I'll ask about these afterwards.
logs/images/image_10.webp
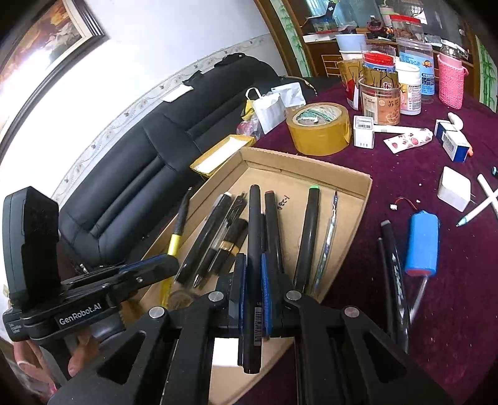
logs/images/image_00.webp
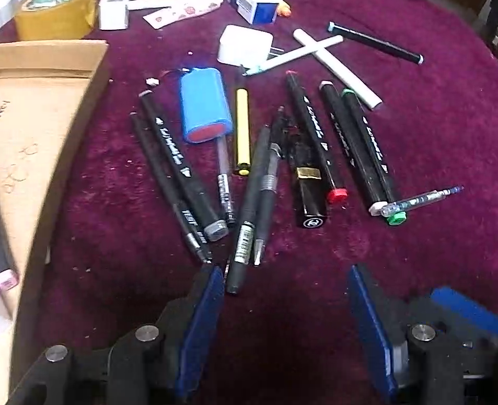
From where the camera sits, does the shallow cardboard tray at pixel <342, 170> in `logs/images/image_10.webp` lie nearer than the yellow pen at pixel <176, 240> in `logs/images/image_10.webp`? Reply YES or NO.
NO

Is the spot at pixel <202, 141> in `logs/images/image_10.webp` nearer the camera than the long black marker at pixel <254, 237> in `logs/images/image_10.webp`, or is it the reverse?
long black marker at pixel <254, 237> in `logs/images/image_10.webp`

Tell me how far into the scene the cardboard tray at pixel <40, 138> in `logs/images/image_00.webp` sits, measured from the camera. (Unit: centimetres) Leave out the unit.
20.8

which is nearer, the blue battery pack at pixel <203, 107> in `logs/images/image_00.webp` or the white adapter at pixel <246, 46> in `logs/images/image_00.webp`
blue battery pack

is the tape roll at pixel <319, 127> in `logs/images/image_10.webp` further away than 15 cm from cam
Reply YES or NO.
YES

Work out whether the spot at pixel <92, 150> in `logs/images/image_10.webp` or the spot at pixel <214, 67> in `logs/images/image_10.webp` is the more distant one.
spot at pixel <214, 67> in `logs/images/image_10.webp`

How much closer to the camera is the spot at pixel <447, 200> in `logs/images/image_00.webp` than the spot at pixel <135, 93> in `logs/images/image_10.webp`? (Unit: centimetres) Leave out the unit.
63.5

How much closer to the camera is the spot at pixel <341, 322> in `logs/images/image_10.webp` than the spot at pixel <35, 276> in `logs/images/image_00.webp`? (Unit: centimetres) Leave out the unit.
8.4

